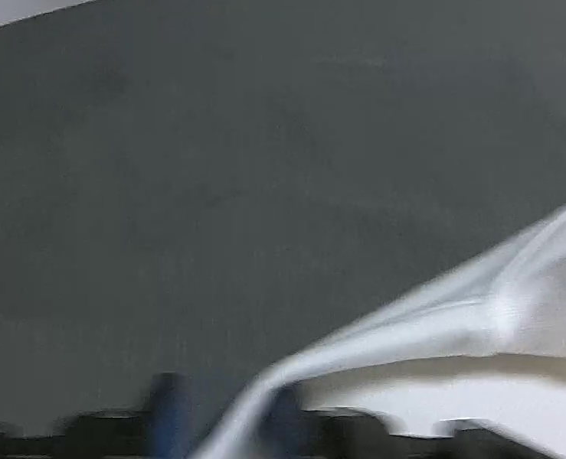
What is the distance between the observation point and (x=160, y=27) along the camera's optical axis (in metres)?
0.317

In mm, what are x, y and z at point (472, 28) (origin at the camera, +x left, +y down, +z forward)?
(-97, -101, 270)

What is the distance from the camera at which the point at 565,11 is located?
0.897ft

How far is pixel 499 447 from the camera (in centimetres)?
8.9

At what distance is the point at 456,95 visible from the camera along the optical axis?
0.234m

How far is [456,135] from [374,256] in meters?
0.068

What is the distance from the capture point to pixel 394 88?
0.244 metres

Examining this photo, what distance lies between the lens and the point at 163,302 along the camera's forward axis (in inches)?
6.97

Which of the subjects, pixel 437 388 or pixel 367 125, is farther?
pixel 367 125

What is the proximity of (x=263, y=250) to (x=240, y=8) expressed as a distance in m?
0.185

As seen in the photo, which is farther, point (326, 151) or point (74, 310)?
point (326, 151)

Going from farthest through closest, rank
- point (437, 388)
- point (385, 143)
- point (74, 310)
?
1. point (385, 143)
2. point (74, 310)
3. point (437, 388)

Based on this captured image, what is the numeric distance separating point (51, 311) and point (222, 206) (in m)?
0.070

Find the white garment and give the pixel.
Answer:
(494, 300)

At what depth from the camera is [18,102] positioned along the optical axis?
286mm

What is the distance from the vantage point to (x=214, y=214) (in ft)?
0.671

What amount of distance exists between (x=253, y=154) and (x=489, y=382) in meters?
0.126

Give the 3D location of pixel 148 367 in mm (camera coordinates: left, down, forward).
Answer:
(38, 39, 160)
